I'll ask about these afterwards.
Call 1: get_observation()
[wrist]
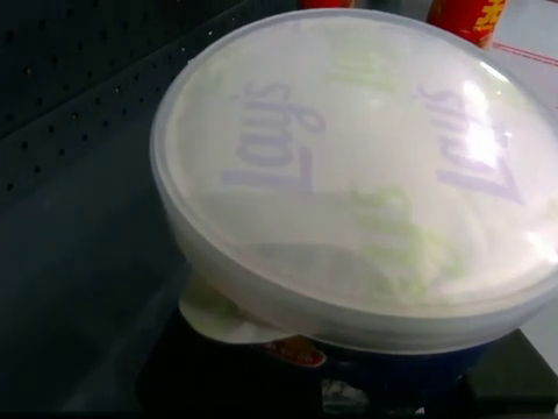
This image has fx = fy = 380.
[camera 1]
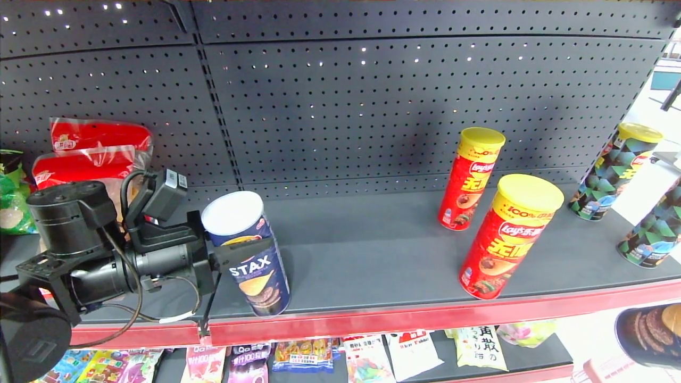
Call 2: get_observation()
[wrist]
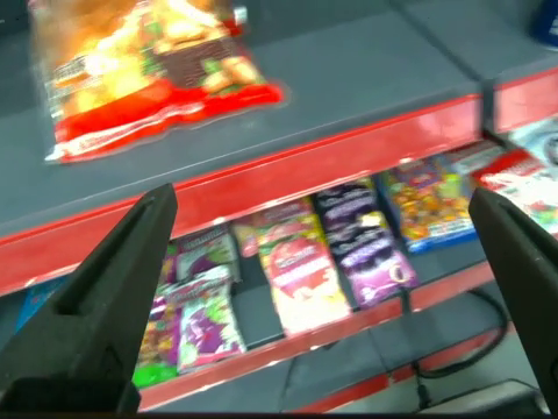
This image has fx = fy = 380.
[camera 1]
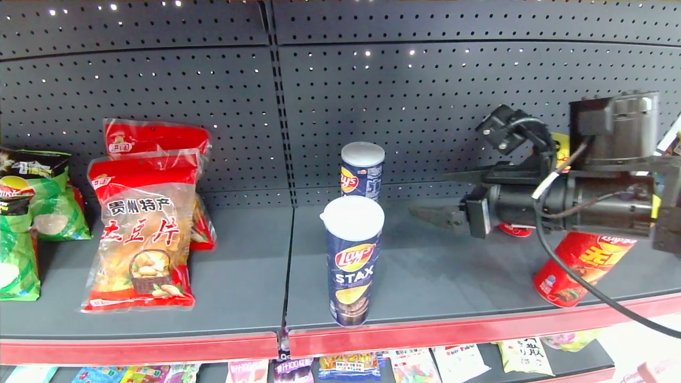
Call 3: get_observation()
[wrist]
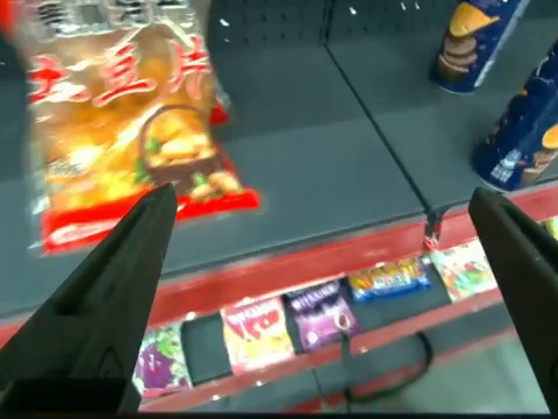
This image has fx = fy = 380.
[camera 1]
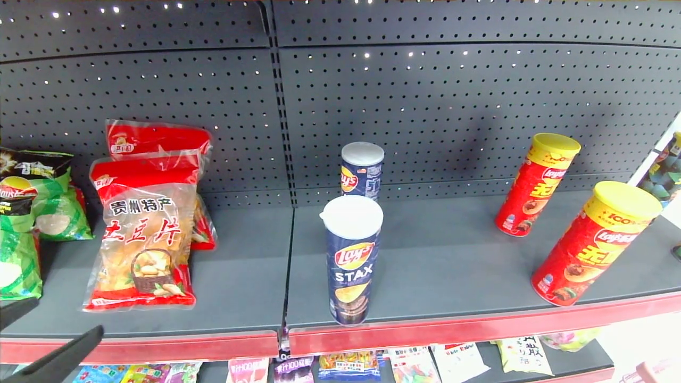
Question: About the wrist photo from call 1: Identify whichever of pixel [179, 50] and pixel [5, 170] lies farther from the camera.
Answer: pixel [179, 50]

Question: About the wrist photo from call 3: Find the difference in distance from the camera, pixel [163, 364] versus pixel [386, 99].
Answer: 7.2 in

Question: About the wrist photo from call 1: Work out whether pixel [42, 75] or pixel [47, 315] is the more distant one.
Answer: pixel [42, 75]

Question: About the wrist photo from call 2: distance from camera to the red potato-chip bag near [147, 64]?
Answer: 11.4 in

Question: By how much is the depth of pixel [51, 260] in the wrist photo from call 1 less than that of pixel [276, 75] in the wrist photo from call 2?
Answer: 2.1 in

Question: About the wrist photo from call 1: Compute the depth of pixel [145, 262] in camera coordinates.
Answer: 11.6 in

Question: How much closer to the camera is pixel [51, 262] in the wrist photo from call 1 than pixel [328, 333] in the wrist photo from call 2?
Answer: 13.5 in

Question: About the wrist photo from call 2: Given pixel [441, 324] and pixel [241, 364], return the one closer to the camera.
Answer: pixel [241, 364]

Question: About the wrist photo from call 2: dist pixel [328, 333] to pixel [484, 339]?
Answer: 22.2 in

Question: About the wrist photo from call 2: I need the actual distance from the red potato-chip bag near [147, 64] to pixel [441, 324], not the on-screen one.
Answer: 37.2 in

